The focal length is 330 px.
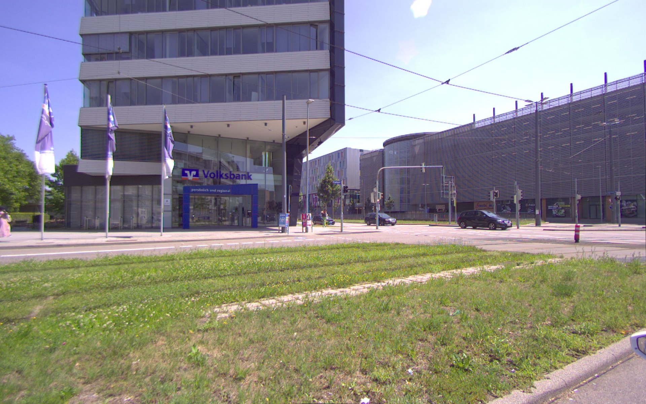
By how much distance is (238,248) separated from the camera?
463 inches

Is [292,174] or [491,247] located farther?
[292,174]

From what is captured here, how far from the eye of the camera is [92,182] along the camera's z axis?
29754mm

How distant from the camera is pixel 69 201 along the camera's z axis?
30474 millimetres

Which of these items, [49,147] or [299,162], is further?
[299,162]

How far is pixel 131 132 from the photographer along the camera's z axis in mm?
28725

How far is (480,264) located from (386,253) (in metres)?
2.79

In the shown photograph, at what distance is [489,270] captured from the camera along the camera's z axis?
746 centimetres

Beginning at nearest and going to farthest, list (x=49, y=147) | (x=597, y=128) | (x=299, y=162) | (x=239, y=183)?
(x=49, y=147), (x=239, y=183), (x=299, y=162), (x=597, y=128)

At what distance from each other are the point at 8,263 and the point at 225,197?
2750 cm

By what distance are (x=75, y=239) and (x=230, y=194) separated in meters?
21.2

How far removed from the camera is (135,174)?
1159 inches

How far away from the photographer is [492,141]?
77.1 m

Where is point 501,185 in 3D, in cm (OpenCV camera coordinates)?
(3985, -417, 7496)

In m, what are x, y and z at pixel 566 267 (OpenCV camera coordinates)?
(5.69, 1.42, 7.81)

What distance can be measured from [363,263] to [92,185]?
101 ft

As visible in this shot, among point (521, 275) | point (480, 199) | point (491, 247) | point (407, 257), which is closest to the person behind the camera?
point (521, 275)

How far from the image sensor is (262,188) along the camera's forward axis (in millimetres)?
38473

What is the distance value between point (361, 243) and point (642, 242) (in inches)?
468

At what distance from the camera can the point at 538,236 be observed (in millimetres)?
17539

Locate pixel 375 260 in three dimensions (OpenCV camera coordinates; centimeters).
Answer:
(141, 149, 926)

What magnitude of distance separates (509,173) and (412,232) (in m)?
63.7
